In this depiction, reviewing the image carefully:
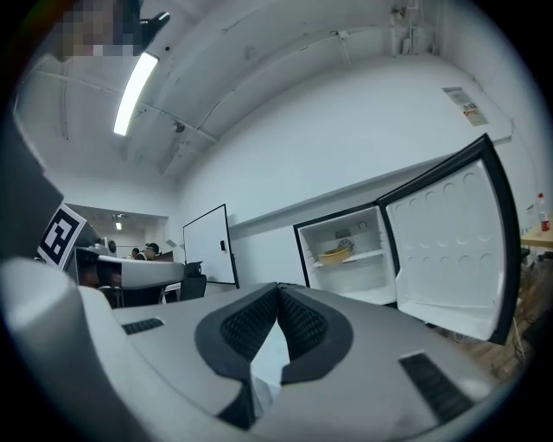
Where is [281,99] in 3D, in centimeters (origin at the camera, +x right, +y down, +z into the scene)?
(4.6, -156.9, 135.0)

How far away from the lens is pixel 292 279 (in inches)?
47.69

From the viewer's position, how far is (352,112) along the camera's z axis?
92.1 centimetres

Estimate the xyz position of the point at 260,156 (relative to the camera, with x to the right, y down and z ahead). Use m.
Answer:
(-0.196, -0.721, 1.401)

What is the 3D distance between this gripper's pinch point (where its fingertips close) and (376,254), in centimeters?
59.2

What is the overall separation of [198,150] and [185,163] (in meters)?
0.494

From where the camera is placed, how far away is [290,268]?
123.2cm

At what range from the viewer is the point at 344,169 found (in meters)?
0.962

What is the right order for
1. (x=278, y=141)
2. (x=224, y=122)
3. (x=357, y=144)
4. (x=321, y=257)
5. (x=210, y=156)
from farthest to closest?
(x=210, y=156)
(x=224, y=122)
(x=278, y=141)
(x=357, y=144)
(x=321, y=257)

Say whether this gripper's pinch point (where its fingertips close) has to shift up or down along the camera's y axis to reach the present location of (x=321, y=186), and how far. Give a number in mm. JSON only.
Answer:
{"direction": "up", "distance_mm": 336}

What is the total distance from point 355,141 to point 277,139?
798 mm

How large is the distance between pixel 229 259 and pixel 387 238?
133.1cm

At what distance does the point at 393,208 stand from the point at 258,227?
49.76 inches

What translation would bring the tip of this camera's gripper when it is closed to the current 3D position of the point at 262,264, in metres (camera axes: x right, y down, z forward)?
(-0.165, 0.448, 1.295)

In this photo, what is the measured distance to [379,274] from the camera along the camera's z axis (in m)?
0.579

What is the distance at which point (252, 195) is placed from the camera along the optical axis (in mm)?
1402

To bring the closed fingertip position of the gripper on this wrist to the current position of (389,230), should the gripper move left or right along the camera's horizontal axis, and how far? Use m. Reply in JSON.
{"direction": "right", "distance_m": 0.410}

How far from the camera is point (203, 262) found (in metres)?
1.540

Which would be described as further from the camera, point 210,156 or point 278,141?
point 210,156

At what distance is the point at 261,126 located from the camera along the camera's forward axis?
57.32 inches

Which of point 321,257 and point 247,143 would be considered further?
point 247,143

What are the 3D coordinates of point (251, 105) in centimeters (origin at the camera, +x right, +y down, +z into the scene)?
(-38.5, -164.9, 151.5)

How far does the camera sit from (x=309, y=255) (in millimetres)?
645

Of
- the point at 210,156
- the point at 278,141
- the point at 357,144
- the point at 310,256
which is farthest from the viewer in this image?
the point at 210,156

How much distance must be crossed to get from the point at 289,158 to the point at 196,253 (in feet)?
5.636

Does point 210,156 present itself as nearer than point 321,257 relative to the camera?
No

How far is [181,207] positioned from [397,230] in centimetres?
322.4
